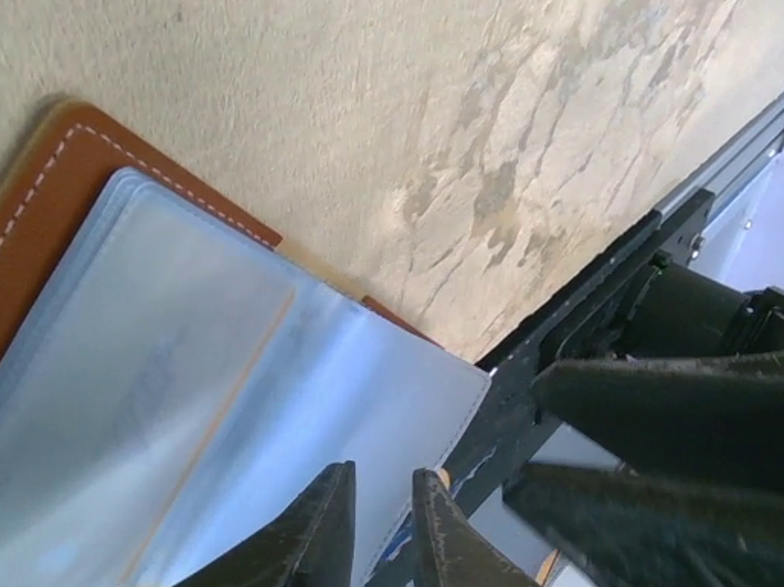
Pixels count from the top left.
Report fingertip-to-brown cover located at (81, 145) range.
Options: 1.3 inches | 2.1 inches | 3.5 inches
3.5 inches
